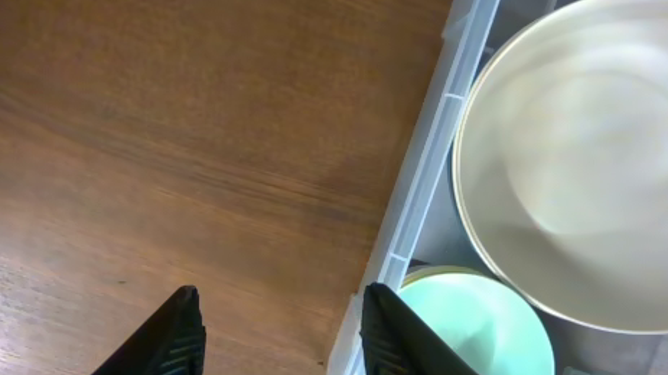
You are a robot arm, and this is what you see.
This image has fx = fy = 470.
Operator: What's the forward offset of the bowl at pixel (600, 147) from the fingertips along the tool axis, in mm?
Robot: approximately 222 millimeters
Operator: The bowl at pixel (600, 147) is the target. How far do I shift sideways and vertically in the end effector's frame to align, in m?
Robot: 0.220 meters to the right, 0.074 meters down
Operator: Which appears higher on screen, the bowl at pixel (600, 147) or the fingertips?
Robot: the bowl at pixel (600, 147)
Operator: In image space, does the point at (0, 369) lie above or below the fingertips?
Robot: below
